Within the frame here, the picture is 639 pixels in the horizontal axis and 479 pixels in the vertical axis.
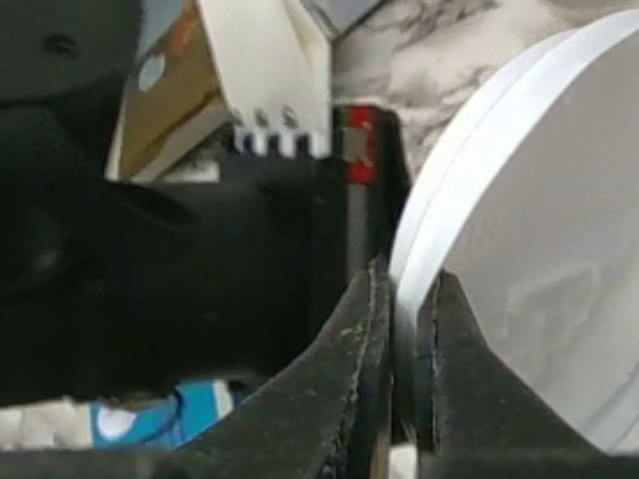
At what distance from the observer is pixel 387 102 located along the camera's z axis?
21.09 inches

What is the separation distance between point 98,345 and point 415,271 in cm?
12.4

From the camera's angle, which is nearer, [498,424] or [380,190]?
[498,424]

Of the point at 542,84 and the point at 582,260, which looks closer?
the point at 542,84

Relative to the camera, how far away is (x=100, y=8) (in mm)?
173

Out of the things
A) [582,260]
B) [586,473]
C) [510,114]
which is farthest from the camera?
[582,260]

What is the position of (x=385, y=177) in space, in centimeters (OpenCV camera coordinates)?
(1.9, -1.8, 25.3)

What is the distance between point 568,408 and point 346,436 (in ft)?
0.32

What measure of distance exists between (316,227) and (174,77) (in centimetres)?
38.8

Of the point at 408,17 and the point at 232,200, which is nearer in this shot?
the point at 232,200

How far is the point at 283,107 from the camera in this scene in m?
0.26

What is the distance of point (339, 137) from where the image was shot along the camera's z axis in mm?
241

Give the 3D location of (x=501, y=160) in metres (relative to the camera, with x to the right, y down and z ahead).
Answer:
(0.025, -0.011, 0.120)

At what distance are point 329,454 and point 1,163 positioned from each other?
0.336 ft

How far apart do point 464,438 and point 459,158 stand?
5.0cm

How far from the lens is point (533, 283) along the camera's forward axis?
6.10 inches

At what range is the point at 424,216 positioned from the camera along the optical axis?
124 millimetres

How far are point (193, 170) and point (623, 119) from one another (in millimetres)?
499

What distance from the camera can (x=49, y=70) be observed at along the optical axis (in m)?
0.16

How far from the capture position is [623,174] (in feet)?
0.52

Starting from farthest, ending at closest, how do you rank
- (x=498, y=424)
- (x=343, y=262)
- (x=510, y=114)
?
(x=343, y=262)
(x=510, y=114)
(x=498, y=424)

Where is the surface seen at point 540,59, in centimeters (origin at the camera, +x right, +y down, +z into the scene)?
(3.2, -2.6, 12.8)

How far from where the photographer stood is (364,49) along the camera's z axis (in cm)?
56.7
